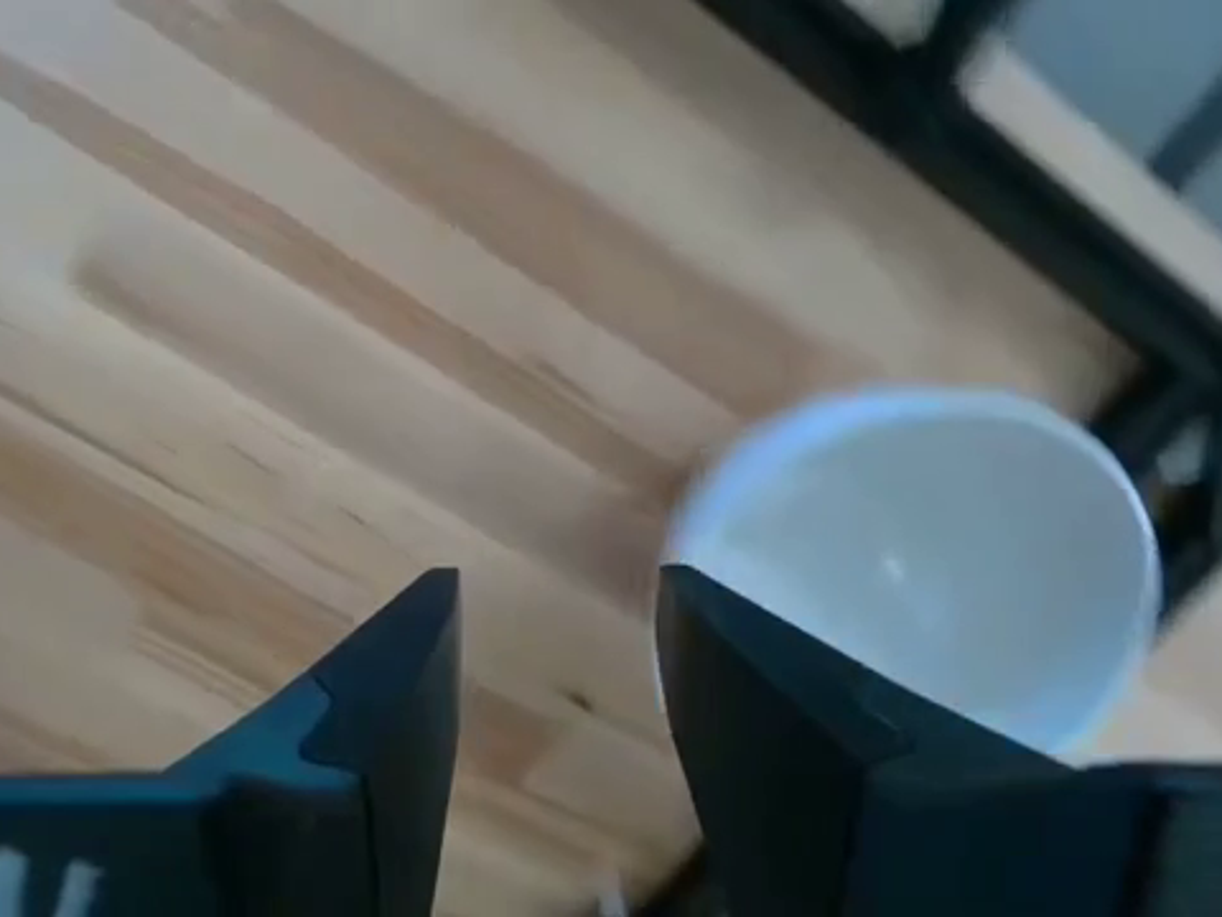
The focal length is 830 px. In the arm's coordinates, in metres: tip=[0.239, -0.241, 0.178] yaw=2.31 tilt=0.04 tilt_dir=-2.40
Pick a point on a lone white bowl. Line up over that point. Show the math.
Lone white bowl: pixel (922, 574)
Going straight down, the gripper lands at: (525, 348)
Gap right in the picture ≈ 0.153 m
Gap up in the picture ≈ -0.088 m
Picture right, in the arm's axes = (cos(yaw), sin(yaw)) = (cos(2.31), sin(2.31)) = (-0.674, 0.739)
Picture up, in the arm's axes = (-sin(yaw), cos(yaw)) = (-0.739, -0.674)
Move = gap right × picture right + gap up × picture up = 0.153 × (-0.674, 0.739) + (-0.088) × (-0.739, -0.674) = (-0.038, 0.172) m
New position = tip + move = (0.239, -0.241) + (-0.038, 0.172) = (0.201, -0.069) m
Length of the move = √((-0.038)² + 0.172²) = 0.176 m
Lined up already (within 0.02 m)? 0.176 ≥ 0.02, so no
